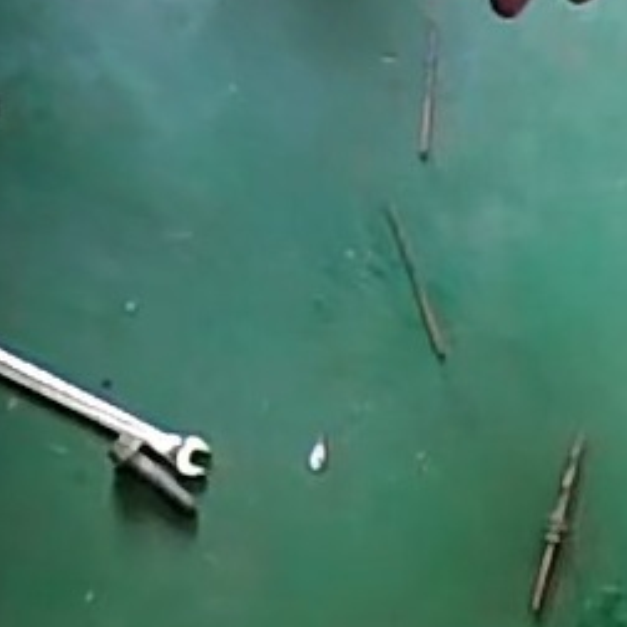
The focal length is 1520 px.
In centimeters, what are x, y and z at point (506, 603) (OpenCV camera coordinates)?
(7.3, 11.0, 56.5)

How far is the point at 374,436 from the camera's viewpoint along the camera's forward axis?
0.59m

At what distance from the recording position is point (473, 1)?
649 millimetres

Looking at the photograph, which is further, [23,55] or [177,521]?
[23,55]

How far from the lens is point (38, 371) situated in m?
0.59

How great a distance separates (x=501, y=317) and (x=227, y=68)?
0.514ft

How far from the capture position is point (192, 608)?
56.2 centimetres

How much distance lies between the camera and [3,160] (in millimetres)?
631

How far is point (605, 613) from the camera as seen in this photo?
0.56 m

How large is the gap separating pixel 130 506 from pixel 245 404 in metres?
0.06

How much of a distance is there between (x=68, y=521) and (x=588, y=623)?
0.20 metres

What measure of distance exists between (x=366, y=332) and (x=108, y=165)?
0.13 m

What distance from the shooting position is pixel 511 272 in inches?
23.94

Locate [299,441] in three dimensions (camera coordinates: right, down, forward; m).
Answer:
(-0.005, 0.050, 0.586)

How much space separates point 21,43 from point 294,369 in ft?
0.60

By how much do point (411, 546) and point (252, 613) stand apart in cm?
6.6

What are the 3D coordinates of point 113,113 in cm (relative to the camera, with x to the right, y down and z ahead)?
(-8.2, -8.1, 63.9)

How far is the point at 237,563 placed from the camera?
569mm

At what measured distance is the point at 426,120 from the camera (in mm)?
634

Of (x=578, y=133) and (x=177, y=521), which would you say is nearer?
(x=177, y=521)
